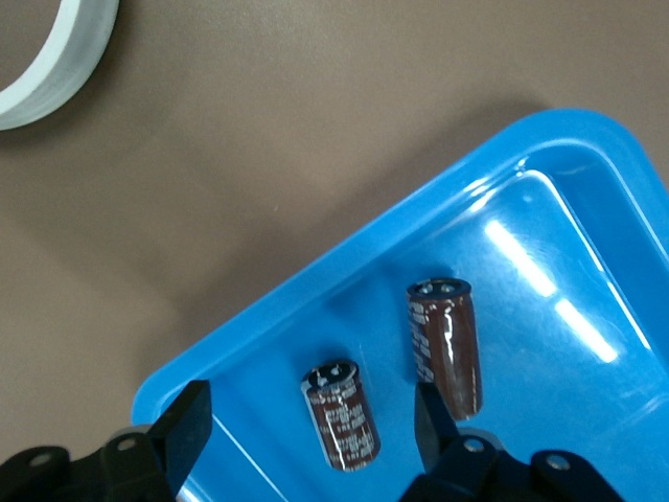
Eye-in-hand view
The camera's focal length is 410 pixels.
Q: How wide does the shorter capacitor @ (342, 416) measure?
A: 2.7 cm, roughly.
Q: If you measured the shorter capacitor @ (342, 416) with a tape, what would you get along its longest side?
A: It comes to about 5.3 cm.
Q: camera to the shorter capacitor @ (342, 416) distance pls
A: I'd say 19.0 cm.
